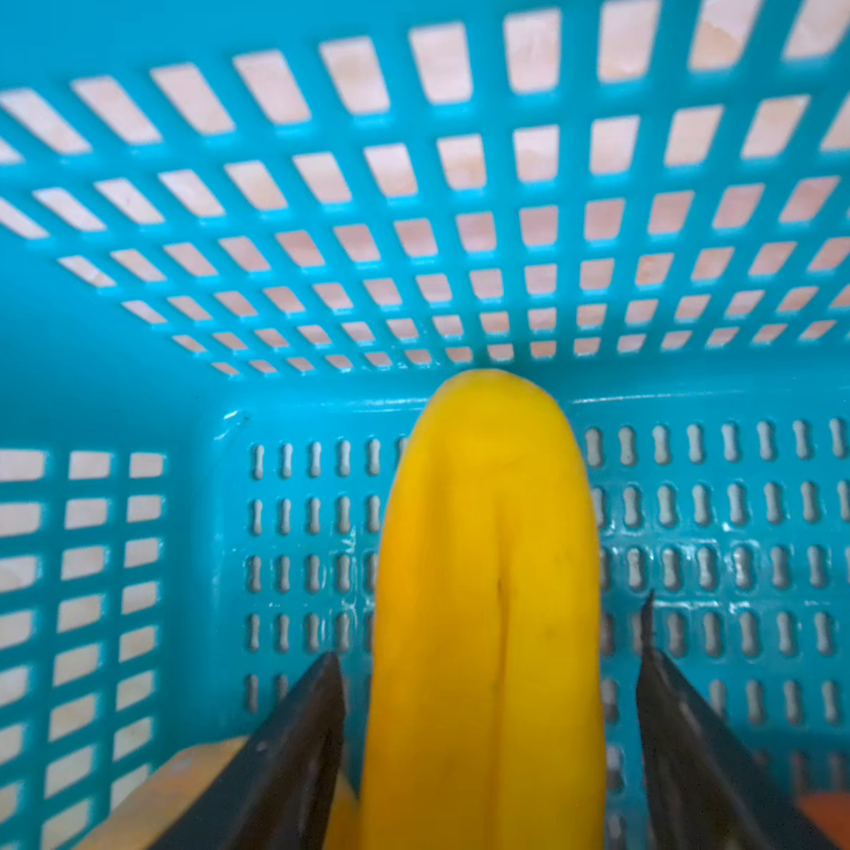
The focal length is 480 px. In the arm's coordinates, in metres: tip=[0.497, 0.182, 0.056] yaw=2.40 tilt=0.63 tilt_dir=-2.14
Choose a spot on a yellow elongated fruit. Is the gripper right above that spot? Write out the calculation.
Yellow elongated fruit: at (483, 759)
Where the gripper would land: (481, 676)
Gap right in the image: about 0.003 m
Gap up in the image: about -0.007 m
Image right, in the arm's axes = (cos(yaw), sin(yaw)) = (cos(2.40), sin(2.40)) = (-0.737, 0.675)
Image up, in the arm's axes = (-sin(yaw), cos(yaw)) = (-0.675, -0.737)
Move = gap right * image right + gap up * image up = 0.003 * (-0.737, 0.675) + (-0.007) * (-0.675, -0.737) = (0.003, 0.007) m
Goal = tip + move = (0.497, 0.182) + (0.003, 0.007) = (0.500, 0.189) m
Distance to move = sqrt(0.003^2 + 0.007^2) = 0.008 m
Lined up (within 0.02 m)? 0.008 < 0.02, so yes
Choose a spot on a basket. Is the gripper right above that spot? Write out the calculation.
Basket: at (171, 234)
Where the gripper would land: (481, 676)
Gap right in the image: about -0.050 m
Gap up in the image: about 0.076 m
Image right, in the arm's axes = (cos(yaw), sin(yaw)) = (cos(2.40), sin(2.40)) = (-0.737, 0.675)
Image up, in the arm's axes = (-sin(yaw), cos(yaw)) = (-0.675, -0.737)
Move = gap right * image right + gap up * image up = -0.050 * (-0.737, 0.675) + 0.076 * (-0.675, -0.737) = (-0.014, -0.090) m
Goal = tip + move = (0.497, 0.182) + (-0.014, -0.090) = (0.483, 0.092) m
Distance to move = sqrt((-0.014)^2 + (-0.090)^2) = 0.091 m
Lined up (within 0.02 m)? 0.091 >= 0.02, so no
